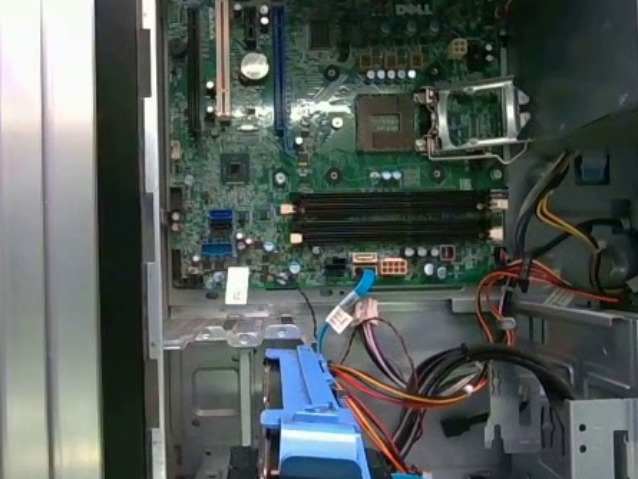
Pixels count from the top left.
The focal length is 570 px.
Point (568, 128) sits thirty-five centimetres from the camera.
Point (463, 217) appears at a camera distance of forty-two centimetres.
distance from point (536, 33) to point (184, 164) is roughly twenty-six centimetres
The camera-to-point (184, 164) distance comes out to forty centimetres.
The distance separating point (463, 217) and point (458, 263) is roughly three centimetres.
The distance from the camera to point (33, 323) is forty-one centimetres.
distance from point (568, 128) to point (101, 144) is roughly twenty-seven centimetres
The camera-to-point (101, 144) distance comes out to twenty-five centimetres.
